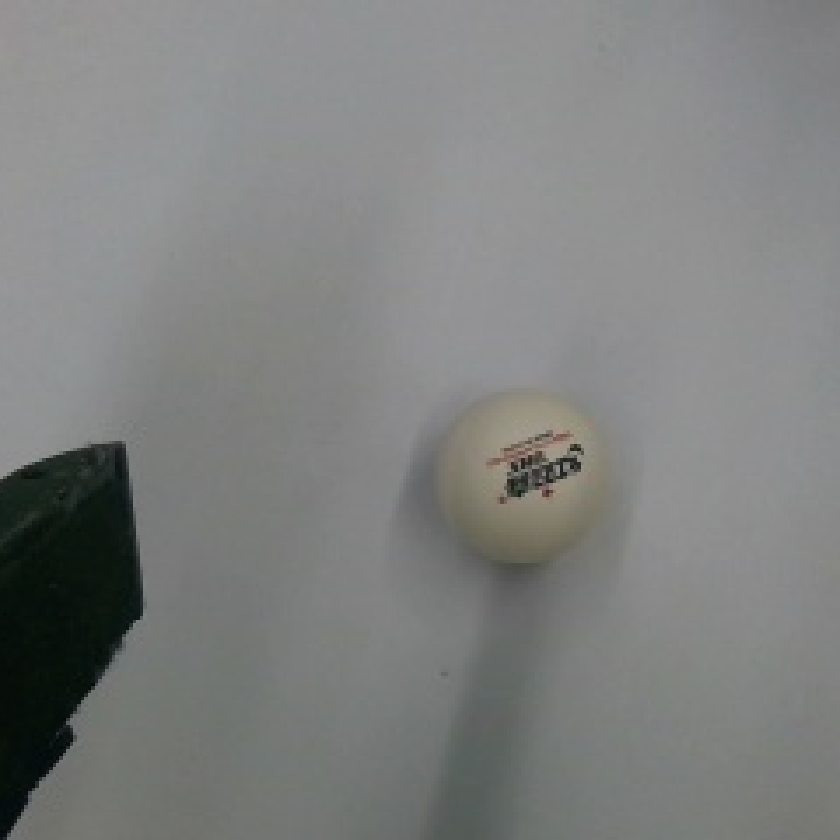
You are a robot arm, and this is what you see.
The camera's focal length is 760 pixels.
Q1. How wide should I open the fingers to get around the white ball?
A1. 3.8 cm

